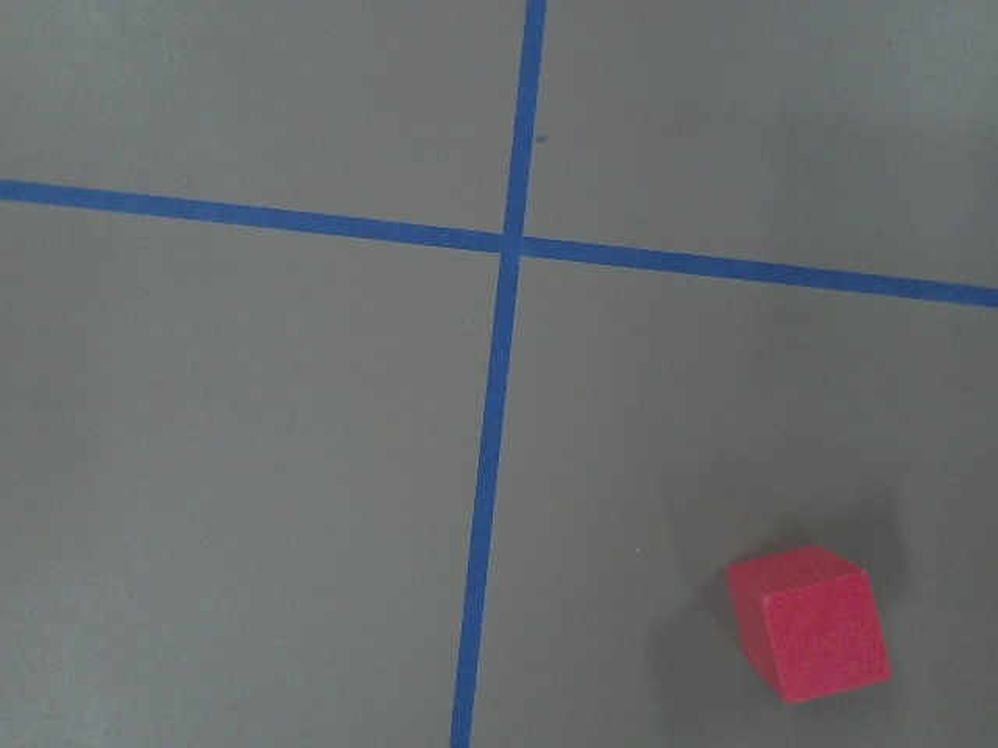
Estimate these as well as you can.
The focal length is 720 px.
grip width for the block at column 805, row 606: 62 millimetres.
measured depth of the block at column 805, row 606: 314 millimetres.
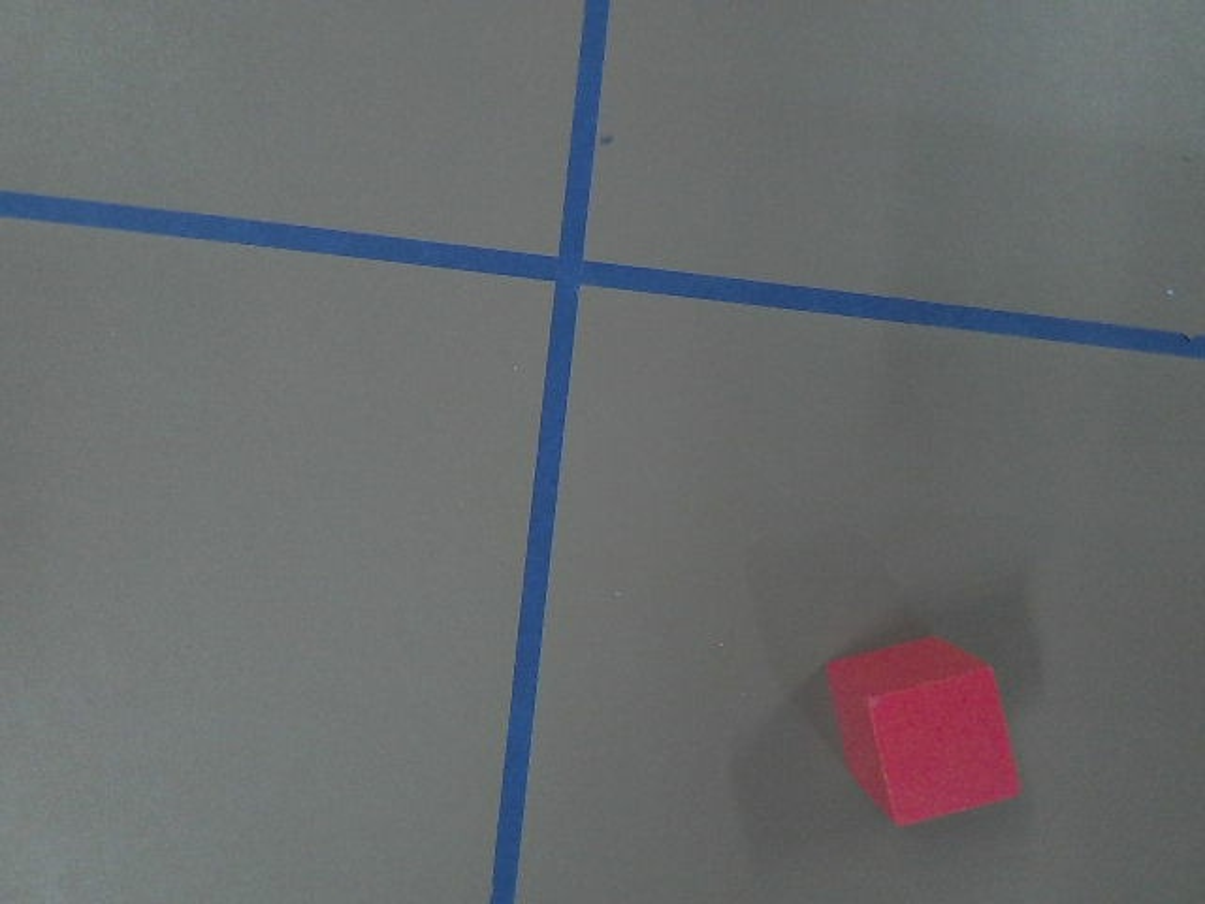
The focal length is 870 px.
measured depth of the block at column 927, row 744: 316 millimetres.
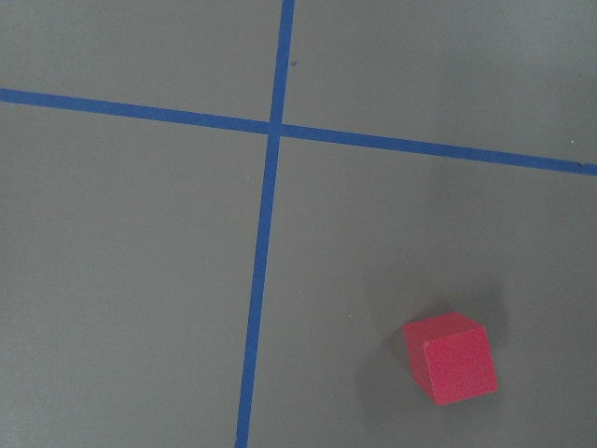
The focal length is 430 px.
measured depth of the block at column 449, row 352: 316 millimetres.
